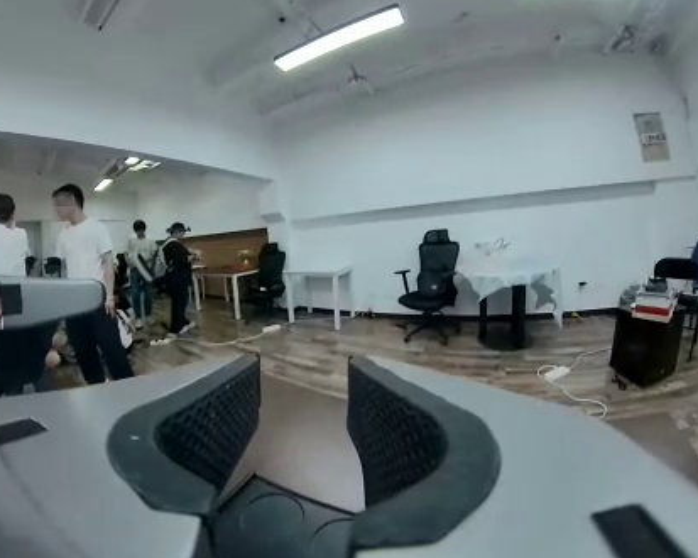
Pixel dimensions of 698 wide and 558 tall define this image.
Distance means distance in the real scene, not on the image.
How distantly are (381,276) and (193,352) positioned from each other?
2.647 m

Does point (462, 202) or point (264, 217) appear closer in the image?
point (462, 202)

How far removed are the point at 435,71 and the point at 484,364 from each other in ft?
11.286

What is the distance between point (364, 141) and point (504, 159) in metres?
1.841

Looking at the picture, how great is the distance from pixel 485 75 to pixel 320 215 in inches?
118.07

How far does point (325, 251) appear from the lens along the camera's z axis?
3.952m

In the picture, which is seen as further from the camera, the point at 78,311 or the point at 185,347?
the point at 185,347

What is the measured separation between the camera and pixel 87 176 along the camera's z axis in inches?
155.25

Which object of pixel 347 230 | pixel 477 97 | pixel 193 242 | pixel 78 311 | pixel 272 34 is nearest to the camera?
pixel 78 311

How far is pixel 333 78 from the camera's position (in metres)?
2.834

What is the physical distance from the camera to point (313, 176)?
3708 millimetres

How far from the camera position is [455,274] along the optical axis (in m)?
2.852

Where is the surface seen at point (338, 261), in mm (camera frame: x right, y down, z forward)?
(-149, -265, 3891)

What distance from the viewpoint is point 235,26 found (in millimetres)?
1772

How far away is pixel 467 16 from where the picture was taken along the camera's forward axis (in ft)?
6.046

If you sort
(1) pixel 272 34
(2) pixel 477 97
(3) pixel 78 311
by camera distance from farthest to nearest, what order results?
1. (2) pixel 477 97
2. (1) pixel 272 34
3. (3) pixel 78 311

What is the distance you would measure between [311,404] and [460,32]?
3.717 meters

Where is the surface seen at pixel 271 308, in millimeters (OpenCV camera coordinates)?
(-1341, 544, 4370)

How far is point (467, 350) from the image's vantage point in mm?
2584

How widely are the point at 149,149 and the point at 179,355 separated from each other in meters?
2.362

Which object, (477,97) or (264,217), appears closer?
(477,97)

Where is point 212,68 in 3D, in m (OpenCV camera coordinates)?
(-1.742, -2.764, 2.357)

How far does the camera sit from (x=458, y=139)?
282.7cm
